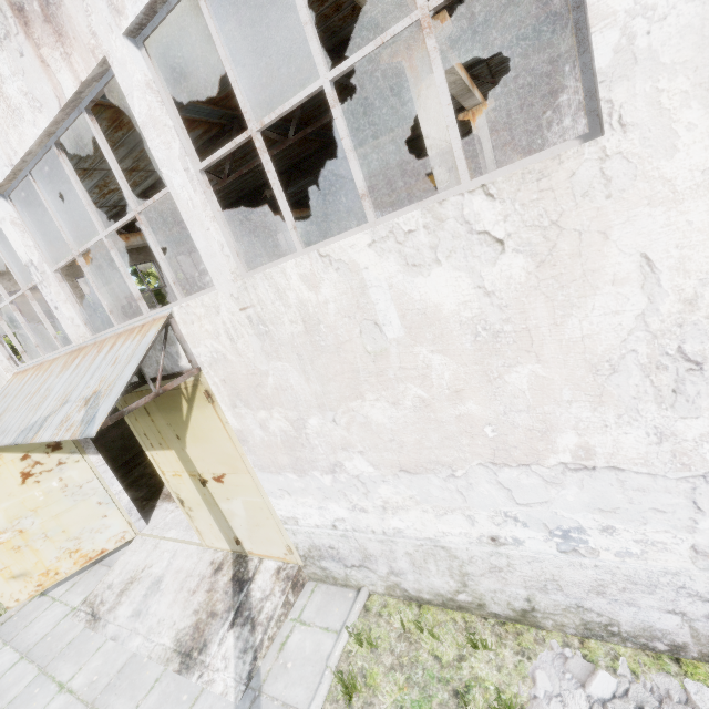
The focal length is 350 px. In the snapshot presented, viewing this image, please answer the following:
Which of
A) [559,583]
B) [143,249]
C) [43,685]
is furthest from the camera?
[143,249]

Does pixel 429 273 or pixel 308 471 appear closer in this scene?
pixel 429 273

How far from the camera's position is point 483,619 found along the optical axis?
493cm

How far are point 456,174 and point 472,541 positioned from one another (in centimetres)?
614

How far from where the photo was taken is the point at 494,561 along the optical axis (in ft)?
14.6

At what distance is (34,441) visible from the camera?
15.8 ft

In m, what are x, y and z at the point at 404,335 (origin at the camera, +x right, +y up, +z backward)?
(0.52, 0.20, -3.67)

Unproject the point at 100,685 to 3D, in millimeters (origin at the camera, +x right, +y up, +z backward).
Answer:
(-4373, -5688, -6098)

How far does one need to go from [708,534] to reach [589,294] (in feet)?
8.33

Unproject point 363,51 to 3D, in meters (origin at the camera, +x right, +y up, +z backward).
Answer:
(0.08, 2.50, -2.93)

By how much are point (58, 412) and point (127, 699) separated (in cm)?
480

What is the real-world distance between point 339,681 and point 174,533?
19.4 ft

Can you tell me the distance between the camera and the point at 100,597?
26.3 ft

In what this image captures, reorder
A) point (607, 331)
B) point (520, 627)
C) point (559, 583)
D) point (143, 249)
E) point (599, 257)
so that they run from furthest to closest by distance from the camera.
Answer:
1. point (143, 249)
2. point (520, 627)
3. point (559, 583)
4. point (607, 331)
5. point (599, 257)

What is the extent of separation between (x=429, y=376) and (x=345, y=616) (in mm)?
4521

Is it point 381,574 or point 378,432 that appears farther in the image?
point 381,574

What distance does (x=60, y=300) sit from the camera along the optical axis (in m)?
6.24

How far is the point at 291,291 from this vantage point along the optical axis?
4039mm

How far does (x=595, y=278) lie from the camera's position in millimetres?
2779

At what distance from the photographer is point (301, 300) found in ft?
13.2

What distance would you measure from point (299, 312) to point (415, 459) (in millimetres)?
2238

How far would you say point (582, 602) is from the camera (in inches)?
163

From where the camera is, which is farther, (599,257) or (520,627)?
(520,627)
